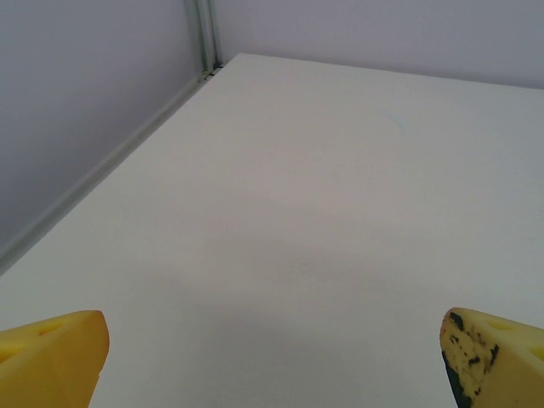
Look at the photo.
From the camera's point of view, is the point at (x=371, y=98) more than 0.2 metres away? Yes
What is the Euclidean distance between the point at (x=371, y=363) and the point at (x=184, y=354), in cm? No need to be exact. 11 centimetres
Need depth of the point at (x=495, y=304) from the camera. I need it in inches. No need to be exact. 8 inches
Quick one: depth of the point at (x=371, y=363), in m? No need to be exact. 0.19 metres
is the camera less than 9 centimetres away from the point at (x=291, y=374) No
